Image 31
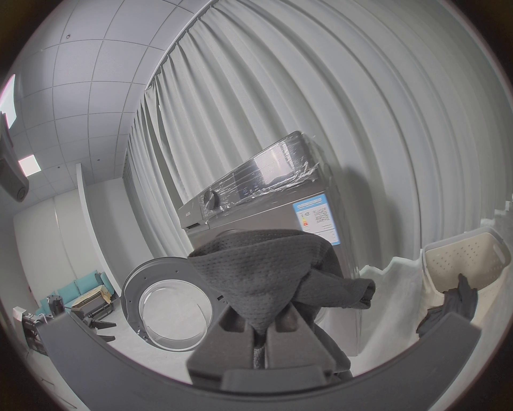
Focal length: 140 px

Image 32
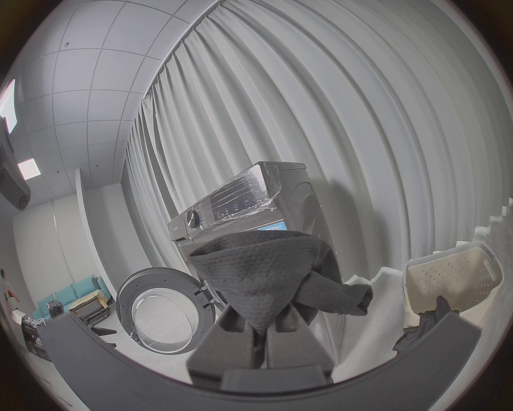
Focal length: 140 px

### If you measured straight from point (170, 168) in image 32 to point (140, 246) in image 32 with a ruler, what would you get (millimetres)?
Roughly 3388 mm.

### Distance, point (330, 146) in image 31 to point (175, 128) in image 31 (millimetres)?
Straight line: 1475 mm.

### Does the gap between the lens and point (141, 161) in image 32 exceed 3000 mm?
No

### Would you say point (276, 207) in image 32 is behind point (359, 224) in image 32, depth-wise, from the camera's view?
No

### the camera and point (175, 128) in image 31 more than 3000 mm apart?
No

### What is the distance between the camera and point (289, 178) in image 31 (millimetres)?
257 mm, roughly.

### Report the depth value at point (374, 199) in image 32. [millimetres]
650 mm or so.

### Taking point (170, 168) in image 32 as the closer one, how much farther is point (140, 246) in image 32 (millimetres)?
That's about 1800 mm.

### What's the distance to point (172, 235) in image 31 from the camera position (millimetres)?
Depth: 1711 mm.

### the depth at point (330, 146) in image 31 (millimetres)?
The depth is 711 mm.

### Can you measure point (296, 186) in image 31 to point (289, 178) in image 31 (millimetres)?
They're about 22 mm apart.

